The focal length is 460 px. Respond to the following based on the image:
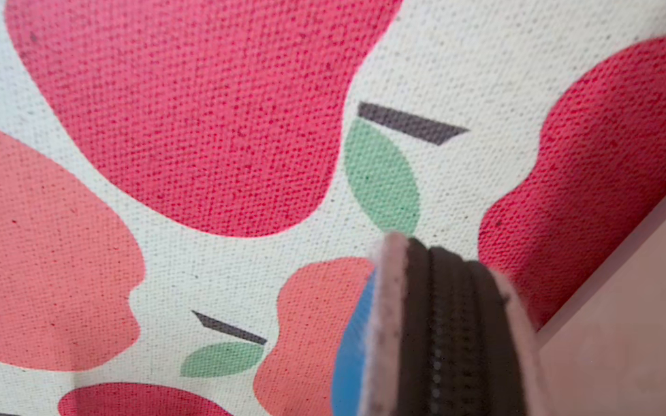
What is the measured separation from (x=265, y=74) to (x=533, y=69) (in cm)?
10.5

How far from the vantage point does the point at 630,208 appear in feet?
0.634

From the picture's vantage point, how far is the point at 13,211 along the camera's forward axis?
0.263 m

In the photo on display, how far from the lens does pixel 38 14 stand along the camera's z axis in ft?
0.651

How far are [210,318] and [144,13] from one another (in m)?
0.166

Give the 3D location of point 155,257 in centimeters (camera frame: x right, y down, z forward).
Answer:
(-9.1, 2.6, 26.8)

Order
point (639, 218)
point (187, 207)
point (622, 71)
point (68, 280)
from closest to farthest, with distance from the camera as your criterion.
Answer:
1. point (622, 71)
2. point (639, 218)
3. point (187, 207)
4. point (68, 280)

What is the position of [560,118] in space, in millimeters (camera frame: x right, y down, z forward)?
(94, -35, 177)

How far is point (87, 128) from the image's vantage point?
0.738ft

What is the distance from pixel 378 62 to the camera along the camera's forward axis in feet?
0.594

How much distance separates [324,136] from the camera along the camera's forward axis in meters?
0.206

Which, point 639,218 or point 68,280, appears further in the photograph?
point 68,280

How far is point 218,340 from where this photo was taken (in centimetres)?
30.6

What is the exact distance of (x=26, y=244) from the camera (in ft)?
0.907

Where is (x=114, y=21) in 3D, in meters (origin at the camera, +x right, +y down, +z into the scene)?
(-0.078, -0.064, 0.194)

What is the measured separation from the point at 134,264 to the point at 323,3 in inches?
6.88

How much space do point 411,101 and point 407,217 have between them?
0.057m

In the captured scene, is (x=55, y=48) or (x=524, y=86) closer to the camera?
(x=524, y=86)

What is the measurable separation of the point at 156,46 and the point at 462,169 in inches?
5.14

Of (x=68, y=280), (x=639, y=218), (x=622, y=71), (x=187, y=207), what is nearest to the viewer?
(x=622, y=71)

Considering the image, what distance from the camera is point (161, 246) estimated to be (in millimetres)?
263

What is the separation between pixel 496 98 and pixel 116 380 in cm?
31.1

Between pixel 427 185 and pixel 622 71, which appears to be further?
pixel 427 185
